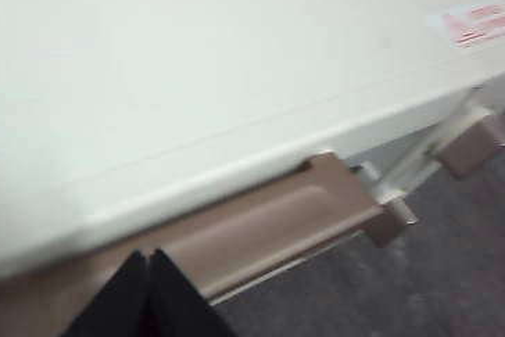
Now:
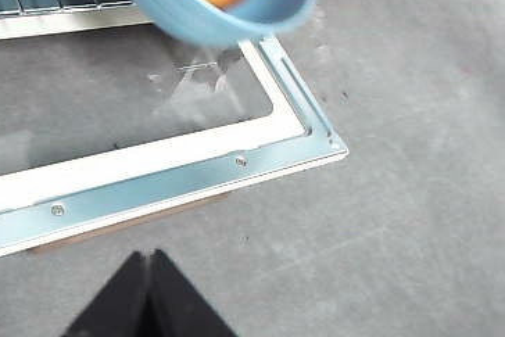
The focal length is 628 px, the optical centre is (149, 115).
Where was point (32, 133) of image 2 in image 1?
out of view
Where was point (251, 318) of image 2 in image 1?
out of view
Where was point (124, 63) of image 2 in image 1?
out of view
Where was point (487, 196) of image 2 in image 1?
out of view
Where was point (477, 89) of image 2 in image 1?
out of view
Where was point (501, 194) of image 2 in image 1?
out of view
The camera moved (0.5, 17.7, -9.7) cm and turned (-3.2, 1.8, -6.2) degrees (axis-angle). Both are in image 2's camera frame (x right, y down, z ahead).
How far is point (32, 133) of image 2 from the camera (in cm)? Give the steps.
In image 1: out of view, so can't triangulate
Depth by eye ~ 39.4 cm
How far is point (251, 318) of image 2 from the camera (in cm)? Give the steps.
In image 1: out of view, so can't triangulate
Depth by eye ~ 37.9 cm
